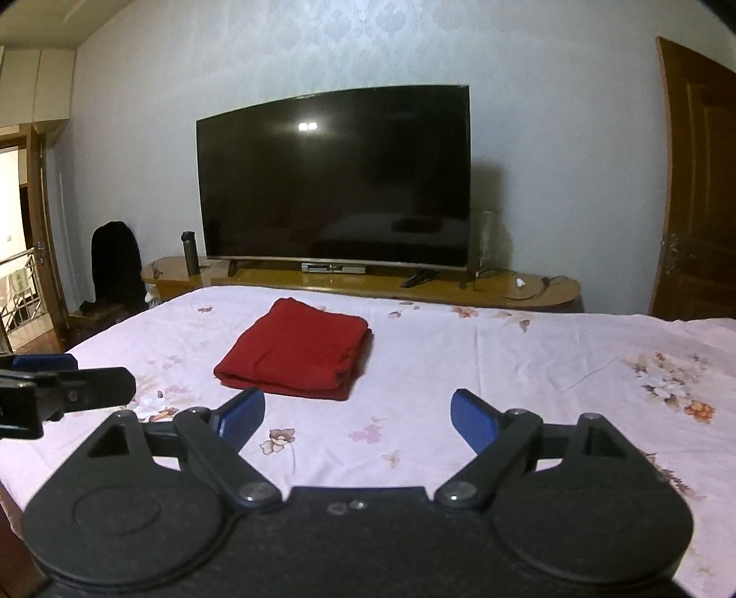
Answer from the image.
direct distance point (x=565, y=98)–the dark chair at pixel (x=115, y=267) ... 304cm.
measured depth of the dark chair at pixel (x=115, y=267) ... 215cm.
point (x=565, y=98) z-depth ... 106cm.
